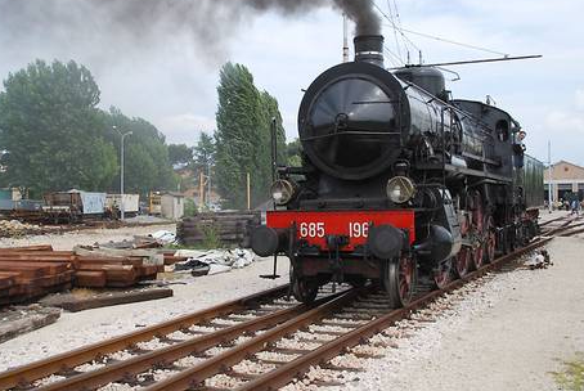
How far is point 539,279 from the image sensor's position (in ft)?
43.2

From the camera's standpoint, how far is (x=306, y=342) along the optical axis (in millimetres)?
7617

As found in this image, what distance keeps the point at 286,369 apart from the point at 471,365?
6.51ft

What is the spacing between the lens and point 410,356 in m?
7.00

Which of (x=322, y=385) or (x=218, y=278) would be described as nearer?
(x=322, y=385)

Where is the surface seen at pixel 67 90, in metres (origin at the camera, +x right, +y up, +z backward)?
(-18.47, 8.61, -54.46)

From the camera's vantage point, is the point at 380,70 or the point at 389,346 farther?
the point at 380,70

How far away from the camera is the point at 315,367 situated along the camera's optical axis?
647 cm

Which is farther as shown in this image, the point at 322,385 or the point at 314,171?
the point at 314,171

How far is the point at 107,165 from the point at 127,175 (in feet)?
38.2

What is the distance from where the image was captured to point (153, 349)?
23.2 feet

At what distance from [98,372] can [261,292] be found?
5.27 meters

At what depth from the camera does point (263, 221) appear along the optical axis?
20.2 meters

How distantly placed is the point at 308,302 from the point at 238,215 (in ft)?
38.5

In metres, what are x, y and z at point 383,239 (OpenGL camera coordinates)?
(1.12, -0.54, -8.38)

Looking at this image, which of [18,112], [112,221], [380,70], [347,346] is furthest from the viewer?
[18,112]

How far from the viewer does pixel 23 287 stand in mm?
9940

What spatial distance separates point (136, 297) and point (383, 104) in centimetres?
487

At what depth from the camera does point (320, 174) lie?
10.4 meters

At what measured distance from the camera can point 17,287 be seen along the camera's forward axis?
9.80m

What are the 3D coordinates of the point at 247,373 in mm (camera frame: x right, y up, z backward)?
(-406, -1611, -6220)

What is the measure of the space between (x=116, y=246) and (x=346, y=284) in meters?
8.52

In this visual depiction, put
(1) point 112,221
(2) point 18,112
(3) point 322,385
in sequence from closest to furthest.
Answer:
1. (3) point 322,385
2. (1) point 112,221
3. (2) point 18,112
